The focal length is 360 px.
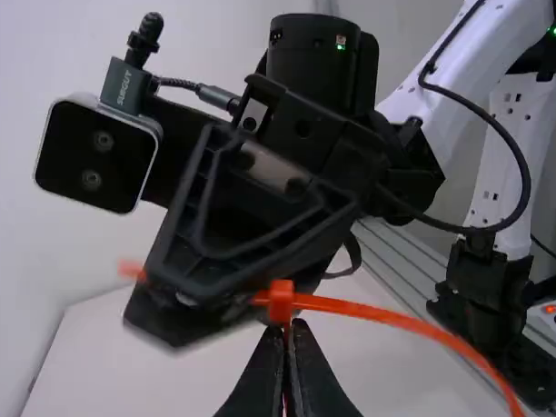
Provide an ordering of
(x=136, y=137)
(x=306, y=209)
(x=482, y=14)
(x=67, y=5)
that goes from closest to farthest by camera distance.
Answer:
(x=306, y=209) → (x=136, y=137) → (x=482, y=14) → (x=67, y=5)

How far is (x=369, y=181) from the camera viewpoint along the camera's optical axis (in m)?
0.142

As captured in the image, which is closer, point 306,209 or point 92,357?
point 306,209

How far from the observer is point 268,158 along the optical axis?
5.34 inches

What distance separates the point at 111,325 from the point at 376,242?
23.78 inches

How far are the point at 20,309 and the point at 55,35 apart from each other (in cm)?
54.6

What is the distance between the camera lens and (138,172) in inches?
6.28

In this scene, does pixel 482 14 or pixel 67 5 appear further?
pixel 67 5

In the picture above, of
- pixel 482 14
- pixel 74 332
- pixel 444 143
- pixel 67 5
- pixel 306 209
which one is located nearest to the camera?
pixel 306 209

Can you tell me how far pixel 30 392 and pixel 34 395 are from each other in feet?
0.069

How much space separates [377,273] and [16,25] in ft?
2.693

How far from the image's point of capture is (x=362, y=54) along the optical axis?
21.9cm

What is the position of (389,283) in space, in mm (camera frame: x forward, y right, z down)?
(649, 206, 139)

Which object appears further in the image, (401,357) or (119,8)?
(119,8)

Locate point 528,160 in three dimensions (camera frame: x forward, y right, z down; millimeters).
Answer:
(362, 261, -50)

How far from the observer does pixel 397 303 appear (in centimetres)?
62.9

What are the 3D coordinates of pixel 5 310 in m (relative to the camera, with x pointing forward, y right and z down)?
(0.678, -0.518, 0.194)

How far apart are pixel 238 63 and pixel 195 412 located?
26.96 inches

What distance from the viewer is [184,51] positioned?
29.79 inches

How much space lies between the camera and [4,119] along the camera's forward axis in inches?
27.83

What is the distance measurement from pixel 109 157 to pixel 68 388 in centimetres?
65.2

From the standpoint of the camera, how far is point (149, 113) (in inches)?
6.34

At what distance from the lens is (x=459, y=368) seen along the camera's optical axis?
1.596 ft
